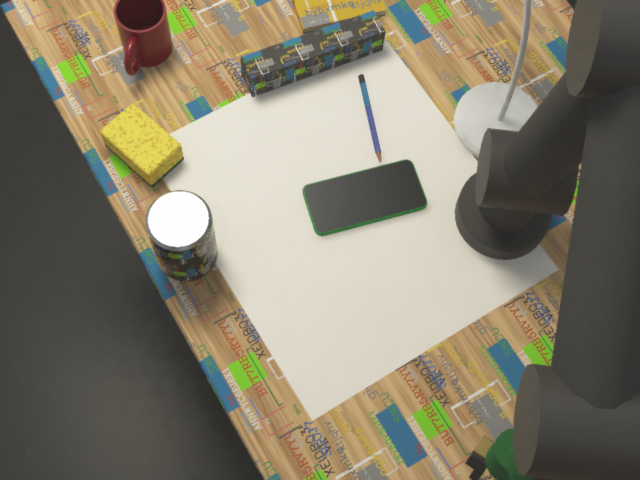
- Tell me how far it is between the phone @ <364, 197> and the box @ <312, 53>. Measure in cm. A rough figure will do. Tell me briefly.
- Approximately 20 centimeters.
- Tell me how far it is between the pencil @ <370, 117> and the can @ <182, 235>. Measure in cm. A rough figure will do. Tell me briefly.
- Approximately 32 centimeters.
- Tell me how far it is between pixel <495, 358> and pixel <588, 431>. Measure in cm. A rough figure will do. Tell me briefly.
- Approximately 41 centimeters.
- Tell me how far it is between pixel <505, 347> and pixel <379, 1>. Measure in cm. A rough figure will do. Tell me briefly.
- Approximately 50 centimeters.
